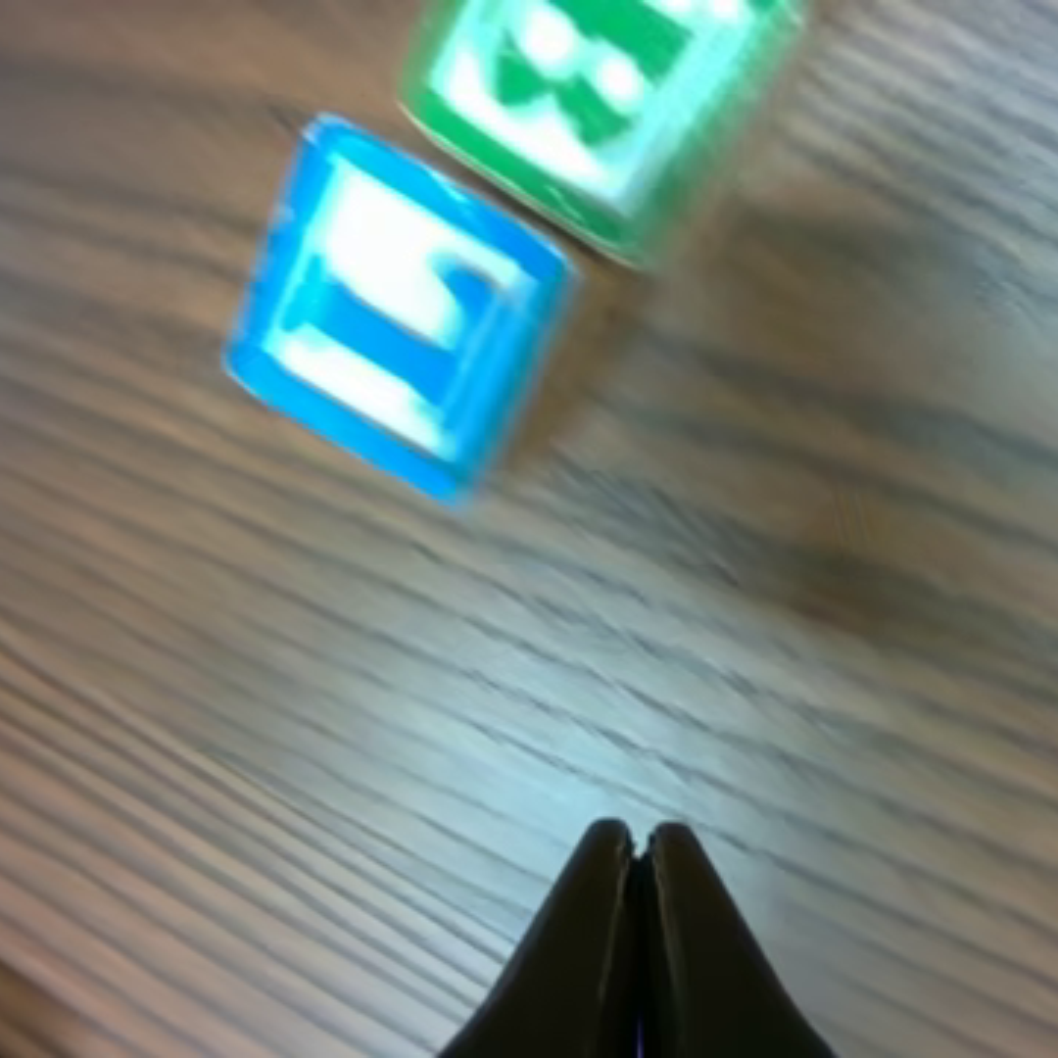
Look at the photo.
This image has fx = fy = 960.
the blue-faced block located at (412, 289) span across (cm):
3.1
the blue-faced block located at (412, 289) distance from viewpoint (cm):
9.7
